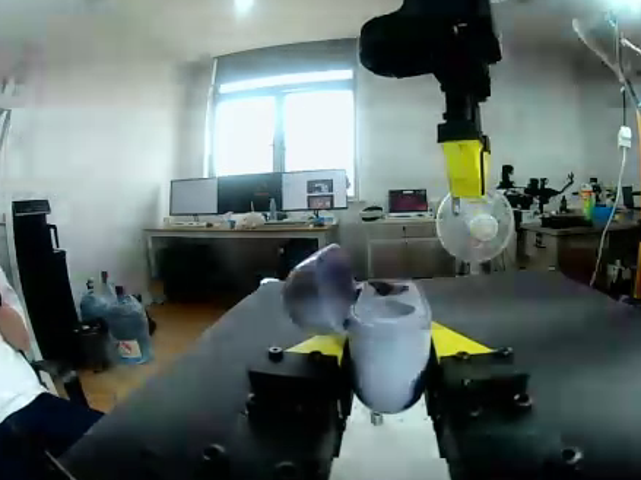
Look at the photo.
Depth of the point at (132, 293) from the viewer, in m? Answer in JSON. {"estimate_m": 2.39}
What depth would a depth sensor at the camera report for the case near (392, 356), in m? Answer in JSON. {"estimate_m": 0.09}
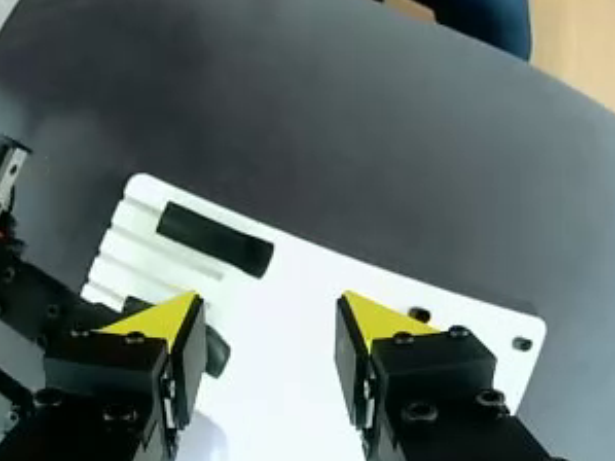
Depth of the point at (472, 190) from the viewer, in m? Answer in JSON. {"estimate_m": 0.28}
What depth would a depth sensor at the camera report for the point at (264, 373), in m? Answer in JSON. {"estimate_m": 0.26}
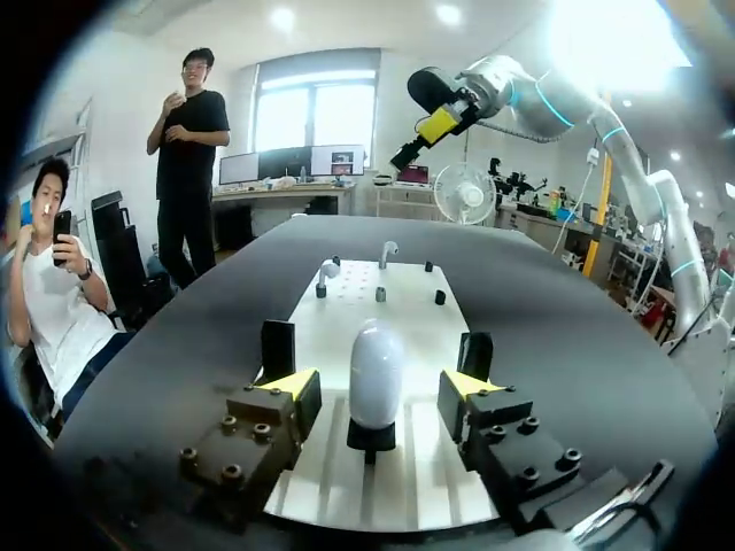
Depth of the point at (397, 418) from the viewer, in m? Answer in JSON. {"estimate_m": 0.12}
What depth would a depth sensor at the camera report for the point at (325, 242), in m? Answer in JSON. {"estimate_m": 0.43}
